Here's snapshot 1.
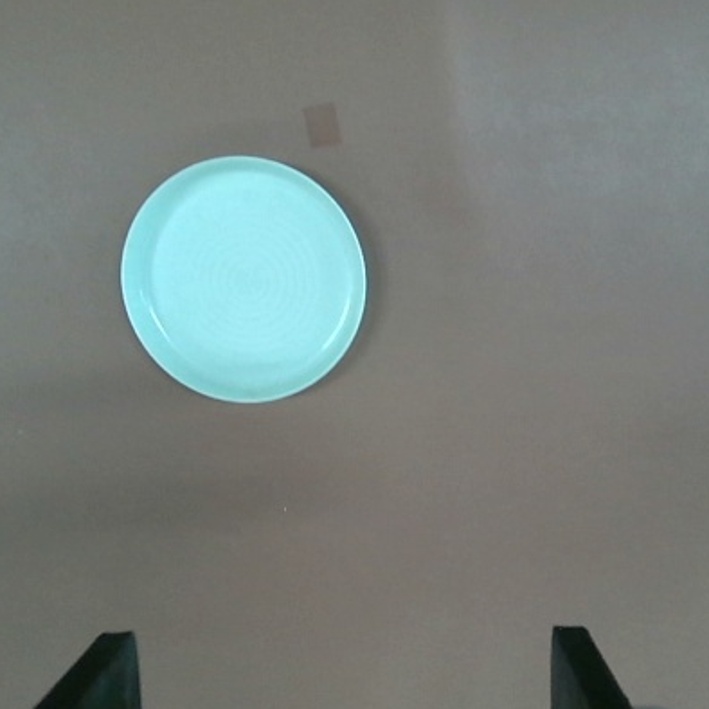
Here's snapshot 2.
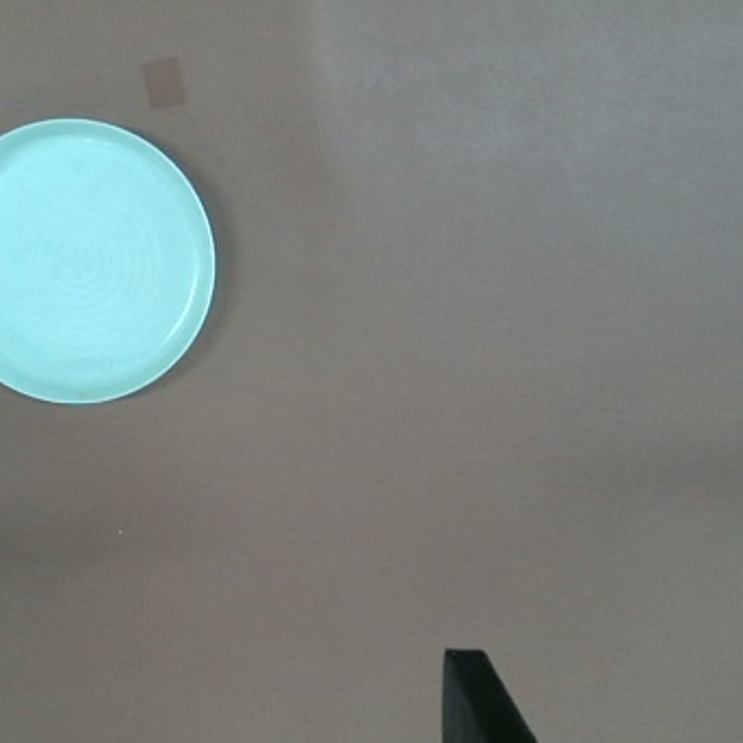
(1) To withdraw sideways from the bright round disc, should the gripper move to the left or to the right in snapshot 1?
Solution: right
